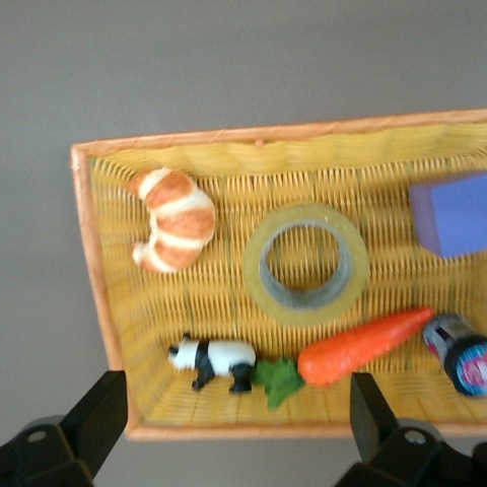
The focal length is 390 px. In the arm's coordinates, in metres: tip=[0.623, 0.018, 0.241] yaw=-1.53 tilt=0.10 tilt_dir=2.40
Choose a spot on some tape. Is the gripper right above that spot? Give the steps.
Tape: at (292, 306)
Spot straight below the gripper: (268, 279)
Offset right in the image ≈ 0.023 m
Offset up in the image ≈ -0.025 m
Image right, in the arm's axes = (cos(yaw), sin(yaw)) = (cos(-1.53), sin(-1.53)) = (0.041, -0.999)
Image up, in the arm's axes = (-sin(yaw), cos(yaw)) = (0.999, 0.041)
Move = offset right · image right + offset up · image up = 0.023 · (0.041, -0.999) + (-0.025) · (0.999, 0.041) = (-0.024, -0.024) m
Goal = tip + move = (0.623, 0.018) + (-0.024, -0.024) = (0.599, -0.006) m
Distance to move = √((-0.024)² + (-0.024)²) = 0.034 m
Lined up (within 0.02 m)? 0.034 ≥ 0.02, so no
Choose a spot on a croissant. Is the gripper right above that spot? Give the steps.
Croissant: at (182, 212)
Spot straight below the gripper: (268, 279)
Offset right in the image ≈ -0.073 m
Offset up in the image ≈ 0.064 m
Image right, in the arm's axes = (cos(yaw), sin(yaw)) = (cos(-1.53), sin(-1.53)) = (0.041, -0.999)
Image up, in the arm's axes = (-sin(yaw), cos(yaw)) = (0.999, 0.041)
Move = offset right · image right + offset up · image up = -0.073 · (0.041, -0.999) + 0.064 · (0.999, 0.041) = (0.061, 0.076) m
Goal = tip + move = (0.623, 0.018) + (0.061, 0.076) = (0.684, 0.094) m
Distance to move = √(0.061² + 0.076²) = 0.097 m
Lined up (within 0.02 m)? 0.097 ≥ 0.02, so no
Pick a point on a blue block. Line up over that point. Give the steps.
Blue block: at (464, 213)
Spot straight below the gripper: (268, 279)
Offset right in the image ≈ 0.162 m
Offset up in the image ≈ 0.060 m
Image right, in the arm's axes = (cos(yaw), sin(yaw)) = (cos(-1.53), sin(-1.53)) = (0.041, -0.999)
Image up, in the arm's axes = (-sin(yaw), cos(yaw)) = (0.999, 0.041)
Move = offset right · image right + offset up · image up = 0.162 · (0.041, -0.999) + 0.060 · (0.999, 0.041) = (0.067, -0.159) m
Goal = tip + move = (0.623, 0.018) + (0.067, -0.159) = (0.690, -0.141) m
Distance to move = √(0.067² + (-0.159)²) = 0.173 m
Lined up to begin with (within 0.02 m)? 0.173 ≥ 0.02, so no
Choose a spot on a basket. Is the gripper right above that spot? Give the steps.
Basket: at (355, 166)
Spot straight below the gripper: (268, 279)
Offset right in the image ≈ 0.084 m
Offset up in the image ≈ 0.102 m
Image right, in the arm's axes = (cos(yaw), sin(yaw)) = (cos(-1.53), sin(-1.53)) = (0.041, -0.999)
Image up, in the arm's axes = (-sin(yaw), cos(yaw)) = (0.999, 0.041)
Move = offset right · image right + offset up · image up = 0.084 · (0.041, -0.999) + 0.102 · (0.999, 0.041) = (0.105, -0.080) m
Goal = tip + move = (0.623, 0.018) + (0.105, -0.080) = (0.728, -0.062) m
Distance to move = √(0.105² + (-0.080)²) = 0.132 m
Lined up (within 0.02 m)? 0.132 ≥ 0.02, so no
